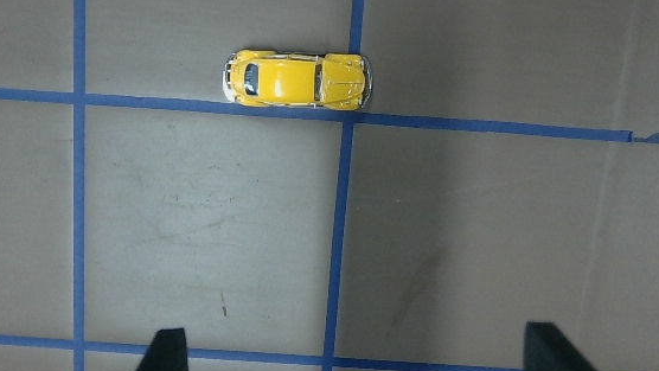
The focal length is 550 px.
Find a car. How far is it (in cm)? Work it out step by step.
Pixel: (333, 81)
Edges: (296, 107), (298, 53)
Size in pixels = sqrt((298 - 296)**2 + (107 - 53)**2) = 54 px
True size ~ 4.5 cm
Distance = focal length * true size / size in pixels = 550 * 4.5 / 54 = 45.8 cm
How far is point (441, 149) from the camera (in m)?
0.496
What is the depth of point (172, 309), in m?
0.522
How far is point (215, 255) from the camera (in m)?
0.512
